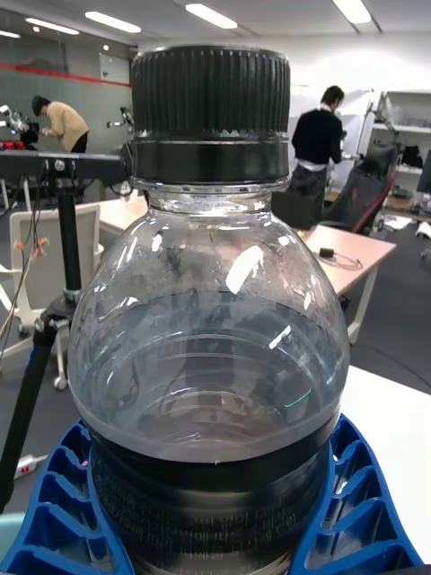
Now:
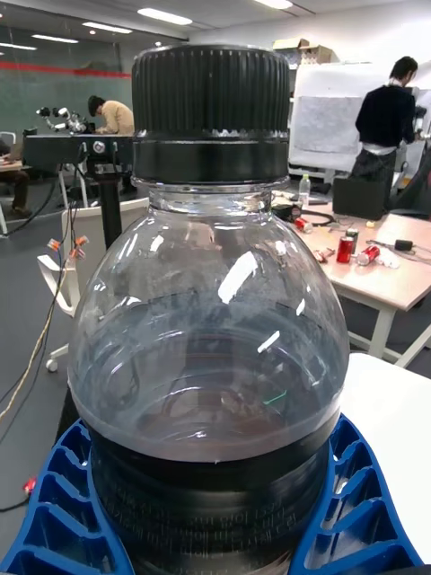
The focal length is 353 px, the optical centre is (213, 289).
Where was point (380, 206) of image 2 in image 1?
[310, 217]
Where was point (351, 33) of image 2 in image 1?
[291, 57]
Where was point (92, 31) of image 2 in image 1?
[35, 28]
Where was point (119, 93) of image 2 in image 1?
[65, 95]
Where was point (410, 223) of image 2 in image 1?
[335, 233]
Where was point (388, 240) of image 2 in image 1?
[314, 248]
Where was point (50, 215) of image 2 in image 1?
out of view
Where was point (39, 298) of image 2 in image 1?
out of view
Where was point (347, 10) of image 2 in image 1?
[287, 36]
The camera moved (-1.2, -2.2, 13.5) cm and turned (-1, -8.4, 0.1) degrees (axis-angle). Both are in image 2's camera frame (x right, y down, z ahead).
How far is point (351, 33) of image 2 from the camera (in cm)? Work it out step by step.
Same point in image 1: (291, 57)
Lens distortion: small
Without the rotation = (291, 57) rotated by (1, 8.4, -0.1) degrees = (348, 37)
Disparity in y = 37 - 33 = 4 px, too small to triangulate
Depth ≈ 570.1 cm
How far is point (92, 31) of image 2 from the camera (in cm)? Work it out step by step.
Same point in image 1: (35, 28)
Lens distortion: small
Without the rotation = (35, 28) rotated by (1, 8.4, -0.1) degrees = (94, 35)
Disparity in y = 35 - 31 = 4 px, too small to triangulate
Depth ≈ 633.8 cm
